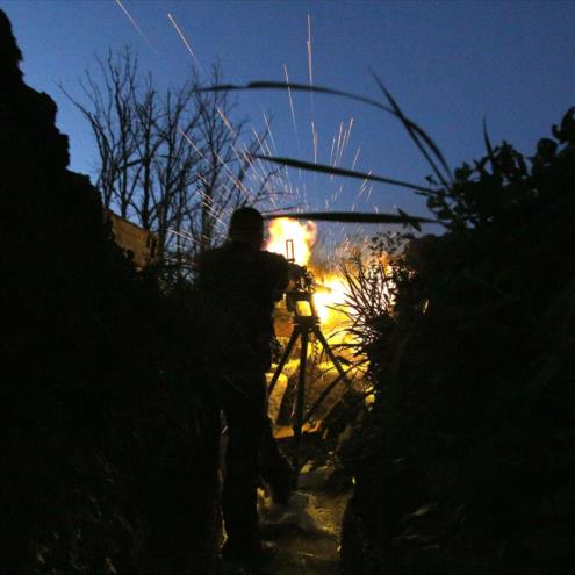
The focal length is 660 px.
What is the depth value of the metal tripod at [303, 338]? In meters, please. 4.111
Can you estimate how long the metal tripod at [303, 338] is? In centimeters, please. 108.5
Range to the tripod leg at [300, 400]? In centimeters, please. 410.9
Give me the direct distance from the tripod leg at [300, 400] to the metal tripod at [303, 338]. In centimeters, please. 38.3
